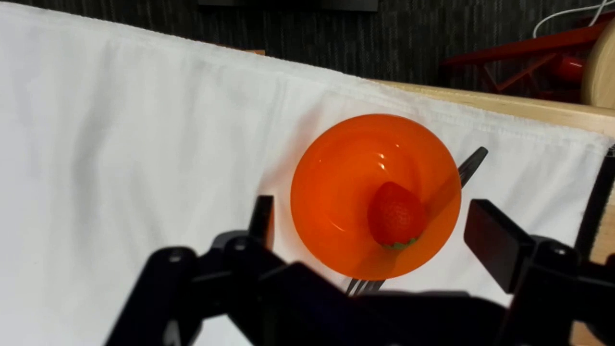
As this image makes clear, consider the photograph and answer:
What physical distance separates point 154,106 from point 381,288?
241 millimetres

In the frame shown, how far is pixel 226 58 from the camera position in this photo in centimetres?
27.7

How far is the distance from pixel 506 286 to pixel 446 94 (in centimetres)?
19.3

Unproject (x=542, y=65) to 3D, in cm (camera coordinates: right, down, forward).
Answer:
(81.9, -37.6, 123.0)

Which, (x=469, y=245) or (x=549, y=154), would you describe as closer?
(x=469, y=245)

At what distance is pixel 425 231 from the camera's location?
0.257 m

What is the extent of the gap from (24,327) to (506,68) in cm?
146.9

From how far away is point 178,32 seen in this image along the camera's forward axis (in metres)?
1.186

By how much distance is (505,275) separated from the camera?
0.130 meters

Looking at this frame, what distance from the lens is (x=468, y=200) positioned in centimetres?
29.3

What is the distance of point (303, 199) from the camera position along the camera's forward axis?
271 millimetres

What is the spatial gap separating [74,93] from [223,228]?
0.159 meters

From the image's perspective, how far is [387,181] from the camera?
272 mm

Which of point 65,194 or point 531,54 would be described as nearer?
point 65,194

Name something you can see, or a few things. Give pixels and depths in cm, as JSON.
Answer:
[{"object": "fork", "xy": [475, 163], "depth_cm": 28.8}, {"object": "orange bowl", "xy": [332, 178], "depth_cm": 27.4}]

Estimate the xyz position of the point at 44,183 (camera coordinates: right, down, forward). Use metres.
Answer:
(-0.216, 0.009, 0.290)

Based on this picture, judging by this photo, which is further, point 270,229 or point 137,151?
point 137,151

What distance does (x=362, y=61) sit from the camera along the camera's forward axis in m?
1.251
